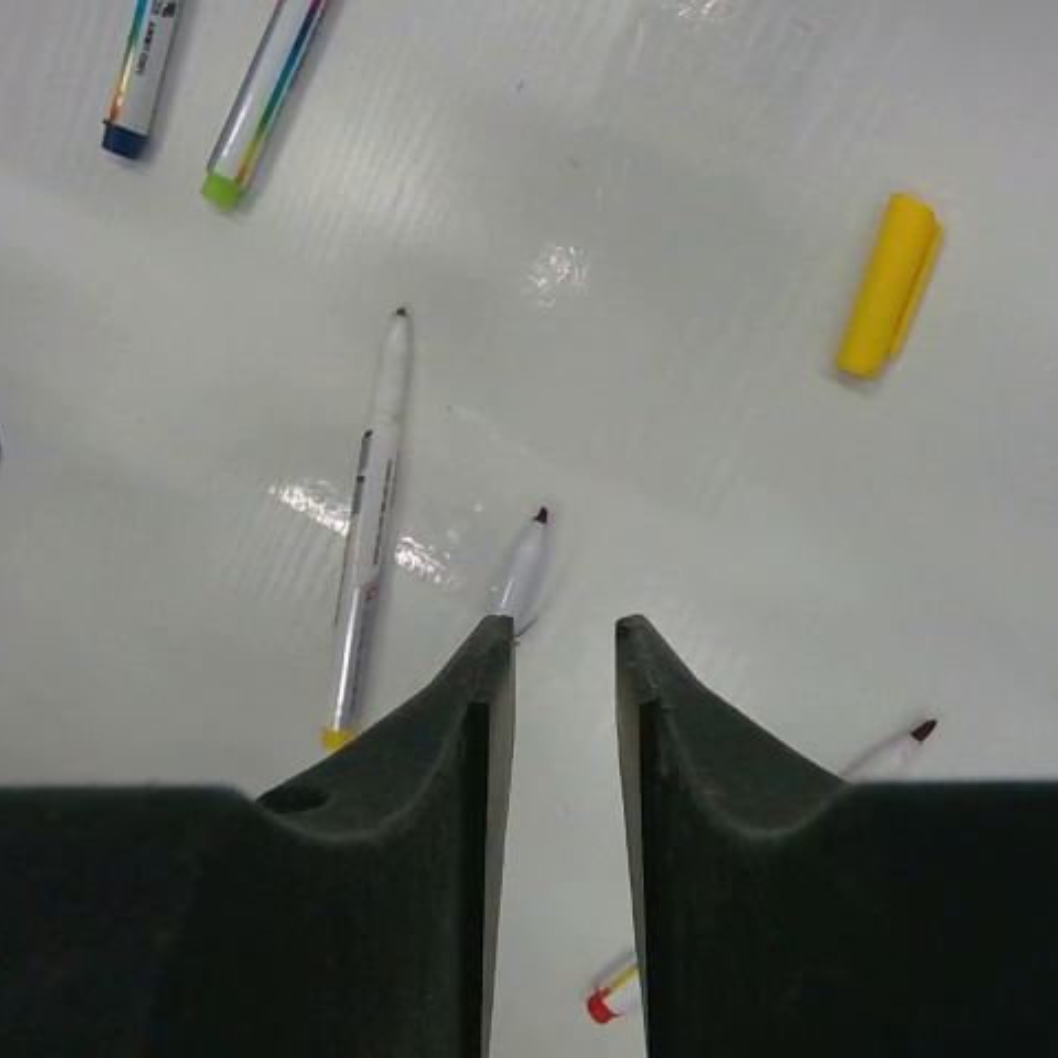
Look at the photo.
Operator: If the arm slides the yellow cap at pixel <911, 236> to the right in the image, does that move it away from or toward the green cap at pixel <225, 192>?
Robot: away from
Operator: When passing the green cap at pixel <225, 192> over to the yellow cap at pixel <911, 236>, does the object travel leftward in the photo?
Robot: no
